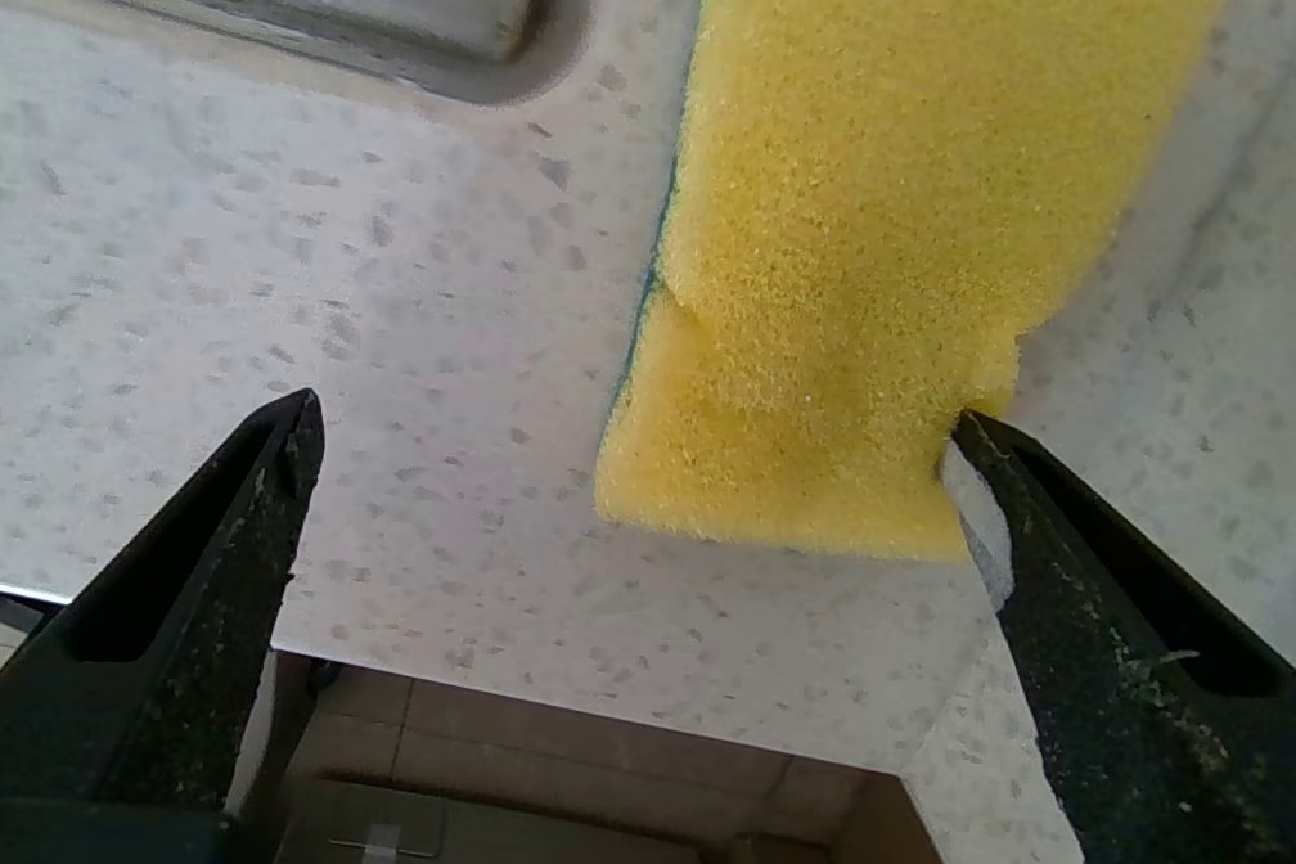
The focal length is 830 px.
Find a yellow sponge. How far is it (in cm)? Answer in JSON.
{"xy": [919, 133], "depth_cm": 11.3}
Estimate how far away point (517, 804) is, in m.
1.327
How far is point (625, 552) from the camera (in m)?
0.154
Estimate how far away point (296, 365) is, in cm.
13.9
